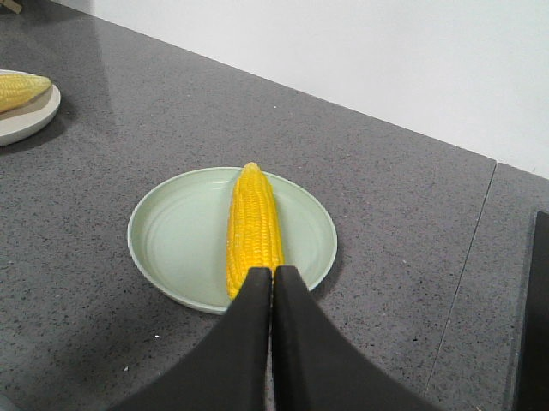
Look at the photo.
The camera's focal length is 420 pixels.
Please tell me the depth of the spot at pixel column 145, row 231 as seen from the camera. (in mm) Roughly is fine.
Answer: Maybe 387 mm.
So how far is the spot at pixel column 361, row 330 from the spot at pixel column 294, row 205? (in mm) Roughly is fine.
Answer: Around 153 mm, point to point.
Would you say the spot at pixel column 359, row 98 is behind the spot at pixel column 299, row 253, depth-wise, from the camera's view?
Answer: yes
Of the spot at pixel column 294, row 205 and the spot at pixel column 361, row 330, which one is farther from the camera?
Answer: My answer is the spot at pixel column 294, row 205.
